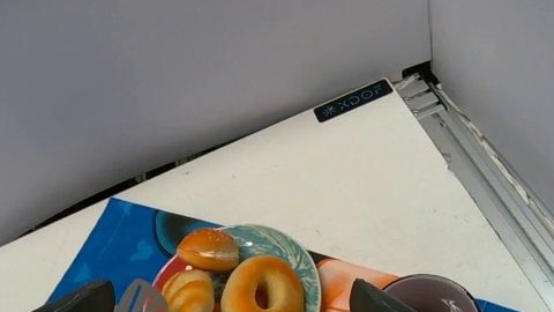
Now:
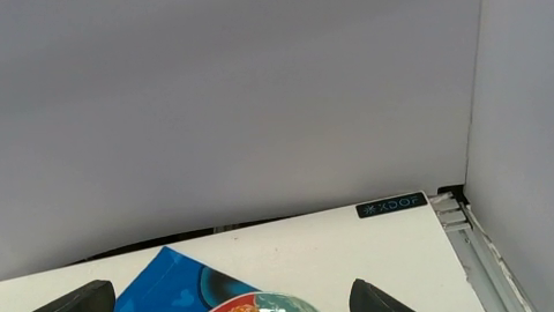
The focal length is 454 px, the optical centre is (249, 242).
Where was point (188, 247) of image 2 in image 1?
[137, 194]
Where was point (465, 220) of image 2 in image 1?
[438, 101]
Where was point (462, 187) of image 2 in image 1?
[429, 65]
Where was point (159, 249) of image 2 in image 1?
[106, 201]
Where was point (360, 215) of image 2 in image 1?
[320, 119]
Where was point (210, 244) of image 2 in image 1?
[160, 185]
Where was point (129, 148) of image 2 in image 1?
[38, 92]
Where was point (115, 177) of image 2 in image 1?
[33, 130]
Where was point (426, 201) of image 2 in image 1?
[391, 89]
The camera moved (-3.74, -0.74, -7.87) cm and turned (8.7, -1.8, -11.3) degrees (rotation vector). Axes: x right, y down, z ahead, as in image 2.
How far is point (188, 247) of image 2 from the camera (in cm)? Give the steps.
Match in image 1: (137, 194)
Lens distortion: small
Corrected for the turn = (137, 194) rotated by (-8.7, 1.8, 11.3) degrees = (157, 243)
Parallax in x = 157 − 188 = -31 px
Pixels from centre = 157 − 249 = -92 px
Depth = (focal length × move right − pixels from centre × move ahead) ÷ parallax = (454 × (-3.74) − (-92) × (-7.87)) ÷ (-31) = (-1697.96 − 724.04) ÷ (-31) = -2422 ÷ (-31) = 78.1 cm
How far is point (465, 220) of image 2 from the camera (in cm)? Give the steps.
Match in image 1: (438, 101)
Lens distortion: small
Corrected for the turn = (438, 101) rotated by (-8.7, 1.8, 11.3) degrees = (466, 212)
Parallax in y = 212 − 220 = -8 px, too small to triangulate
Depth ≈ 70.9 cm
